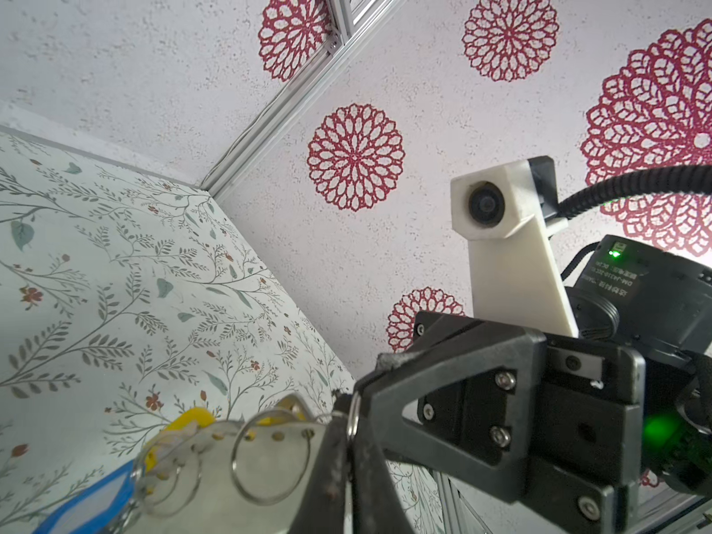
Input: What distance is pixel <579, 152> from the camera at (meters)?
Output: Roughly 0.577 m from the viewpoint.
Input: How much extra distance from the camera does pixel <101, 396> have compared with pixel <352, 493> (meters)?
Output: Just about 0.141 m.
Input: Pick the farther one: pixel <49, 374> or pixel <13, 187>.
Output: Pixel <13, 187> is the farther one.
Input: For this image, is the camera closer to pixel <292, 510> or not, when compared with pixel <605, 123>? True or false?
Output: True
Input: Please determine how far apart pixel <13, 187> and pixel <292, 510> are. (Unit: meters)
Output: Best guess: 0.358 m.
